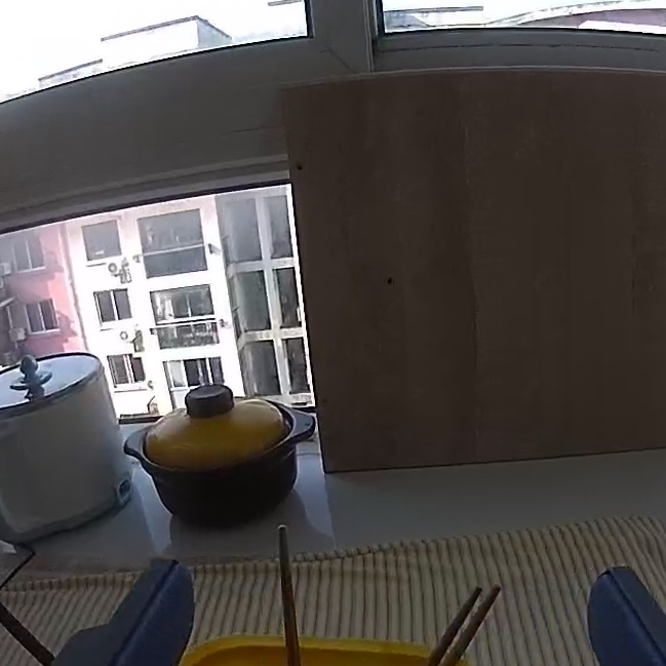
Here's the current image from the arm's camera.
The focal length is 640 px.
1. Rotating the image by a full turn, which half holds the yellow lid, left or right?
left
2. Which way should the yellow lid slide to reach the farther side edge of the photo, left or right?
right
